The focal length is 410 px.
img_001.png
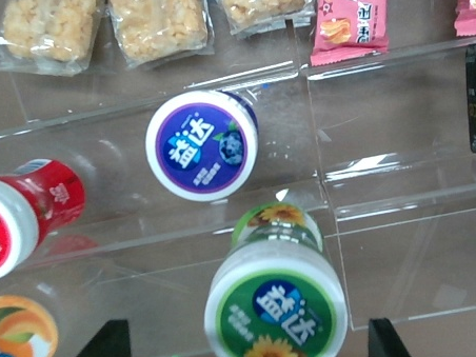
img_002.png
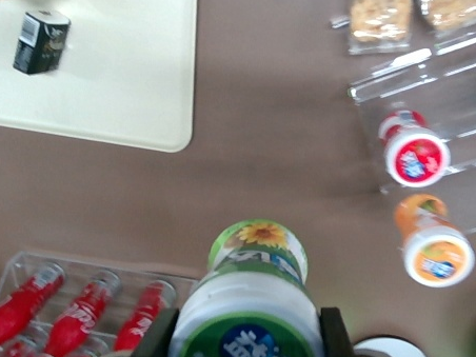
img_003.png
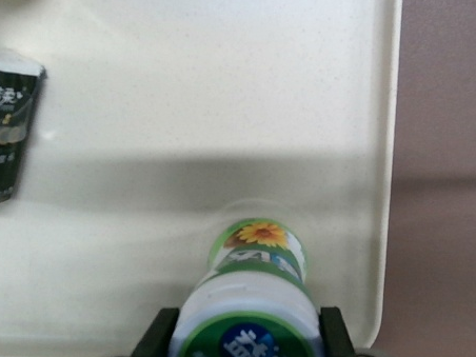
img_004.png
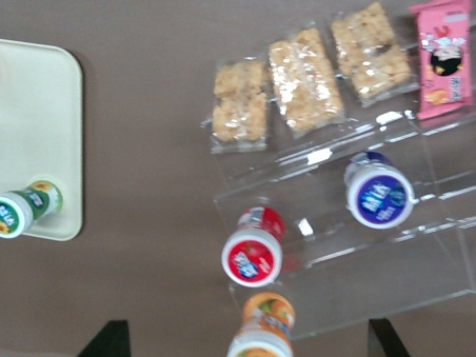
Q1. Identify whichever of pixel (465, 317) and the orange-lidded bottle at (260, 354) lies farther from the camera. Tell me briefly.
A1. I'd go with pixel (465, 317).

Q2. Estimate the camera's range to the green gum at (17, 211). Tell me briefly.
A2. I'd estimate 51.8 centimetres.

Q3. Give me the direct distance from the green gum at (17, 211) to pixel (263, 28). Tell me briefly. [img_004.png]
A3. ~37.2 centimetres

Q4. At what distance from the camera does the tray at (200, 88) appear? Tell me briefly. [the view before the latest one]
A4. That's 19.9 centimetres.

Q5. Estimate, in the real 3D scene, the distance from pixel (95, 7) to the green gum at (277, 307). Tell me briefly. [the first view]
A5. roughly 27.6 centimetres

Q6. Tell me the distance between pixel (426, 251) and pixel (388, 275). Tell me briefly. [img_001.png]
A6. Straight line: 4.6 centimetres.

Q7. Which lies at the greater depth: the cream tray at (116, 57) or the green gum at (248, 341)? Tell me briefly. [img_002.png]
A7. I'd go with the cream tray.

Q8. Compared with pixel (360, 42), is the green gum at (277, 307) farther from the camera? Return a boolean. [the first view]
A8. false

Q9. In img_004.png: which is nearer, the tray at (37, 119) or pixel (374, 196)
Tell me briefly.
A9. Pixel (374, 196) is in front.

